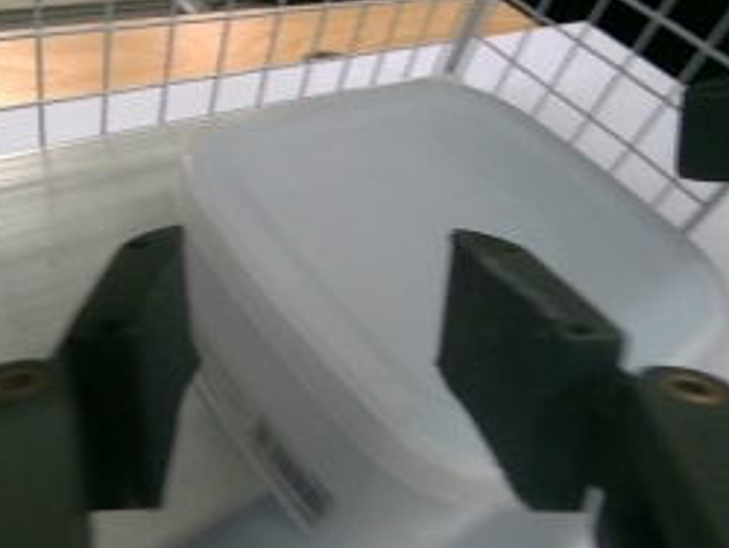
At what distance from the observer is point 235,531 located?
0.556 ft

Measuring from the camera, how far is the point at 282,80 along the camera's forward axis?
33.0 cm

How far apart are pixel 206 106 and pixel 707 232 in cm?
27.3

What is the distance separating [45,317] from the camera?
0.581 ft

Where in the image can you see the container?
(417, 177)

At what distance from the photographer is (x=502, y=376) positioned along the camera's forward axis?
9.0 cm

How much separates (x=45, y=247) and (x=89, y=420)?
0.142 meters

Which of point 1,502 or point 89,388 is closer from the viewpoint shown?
point 1,502

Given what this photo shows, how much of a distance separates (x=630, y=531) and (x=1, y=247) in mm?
190

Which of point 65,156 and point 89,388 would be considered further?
point 65,156

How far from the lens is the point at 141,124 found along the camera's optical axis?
0.265m

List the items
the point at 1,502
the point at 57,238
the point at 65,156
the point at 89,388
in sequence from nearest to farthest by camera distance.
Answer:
the point at 1,502, the point at 89,388, the point at 57,238, the point at 65,156

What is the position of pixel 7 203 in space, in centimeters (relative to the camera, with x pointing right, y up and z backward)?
(-12.2, 2.4, -20.3)

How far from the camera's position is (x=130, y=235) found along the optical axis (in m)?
0.211

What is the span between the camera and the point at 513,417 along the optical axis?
87 millimetres

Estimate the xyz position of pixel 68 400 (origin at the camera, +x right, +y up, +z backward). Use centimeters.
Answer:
(-3.4, -1.4, -6.9)

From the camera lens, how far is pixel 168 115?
27.3cm
